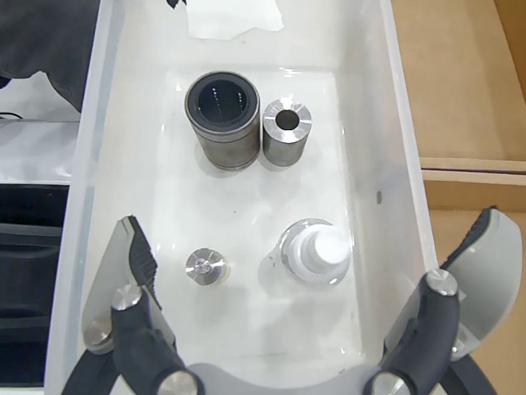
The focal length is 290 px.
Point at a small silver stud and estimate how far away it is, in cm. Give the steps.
Location: (204, 265)
Edges: (185, 271), (225, 261)
Apparent size = sqrt((225 - 185)^2 + (271 - 261)^2) = 41 px
True size: about 2.6 cm
Depth = focal length * true size / apparent size = 290 * 2.6 / 41 = 18.4 cm
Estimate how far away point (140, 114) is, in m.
0.254
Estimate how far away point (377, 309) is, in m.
0.216
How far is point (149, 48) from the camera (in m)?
0.252
